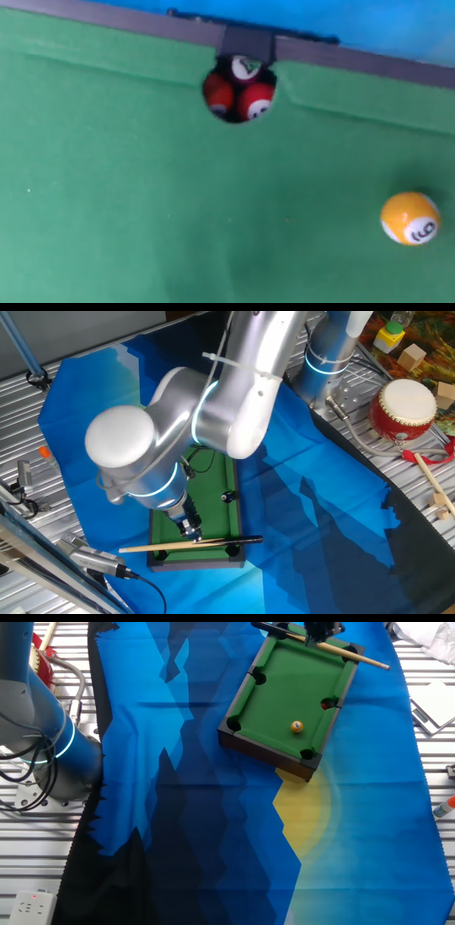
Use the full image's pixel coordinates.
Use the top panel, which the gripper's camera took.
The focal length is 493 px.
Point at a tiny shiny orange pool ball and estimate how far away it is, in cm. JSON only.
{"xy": [409, 219], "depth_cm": 22.7}
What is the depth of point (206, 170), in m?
0.258
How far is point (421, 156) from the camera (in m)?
0.240
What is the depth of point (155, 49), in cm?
22.5
